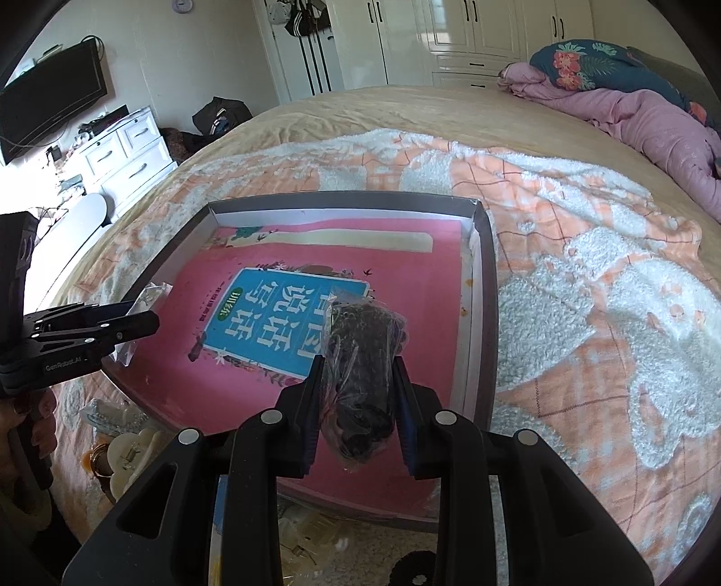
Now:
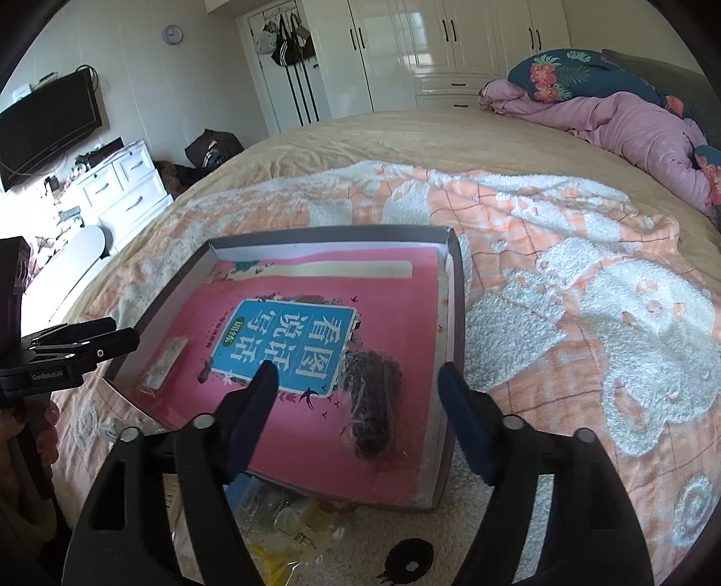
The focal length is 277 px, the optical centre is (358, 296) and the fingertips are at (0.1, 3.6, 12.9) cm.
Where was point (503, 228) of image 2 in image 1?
[530, 209]
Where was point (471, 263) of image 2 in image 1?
[497, 242]
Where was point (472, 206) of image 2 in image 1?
[497, 182]
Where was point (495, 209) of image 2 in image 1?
[521, 187]
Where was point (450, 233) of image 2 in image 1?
[477, 206]
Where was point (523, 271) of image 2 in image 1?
[552, 257]
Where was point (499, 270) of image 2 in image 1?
[527, 252]
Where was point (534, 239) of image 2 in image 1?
[562, 223]
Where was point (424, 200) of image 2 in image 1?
[445, 172]
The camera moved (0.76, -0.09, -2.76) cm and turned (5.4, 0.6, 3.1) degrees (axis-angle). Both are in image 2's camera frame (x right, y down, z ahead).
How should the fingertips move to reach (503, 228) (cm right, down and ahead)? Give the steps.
In image 1: (530, 209)
Lens distortion: too large to triangulate
Depth by eye: about 26.6 cm
Right of the camera: about 15.8 cm
Down from the camera: about -7.4 cm
From the fingertips = (right, down, depth) - fingertips = (15.8, -7.4, 26.6) - (0.1, 3.6, 12.9) = (15.7, -11.0, 13.7) cm
Between the fingers? no
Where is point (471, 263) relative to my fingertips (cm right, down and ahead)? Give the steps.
In image 1: (497, 242)
Lens distortion: too large to triangulate
Depth by eye: about 24.6 cm
Right of the camera: about 10.7 cm
Down from the camera: about -3.2 cm
From the fingertips = (right, down, depth) - fingertips = (10.7, -3.2, 24.6) - (0.1, 3.6, 12.9) = (10.6, -6.8, 11.7) cm
Between the fingers? no
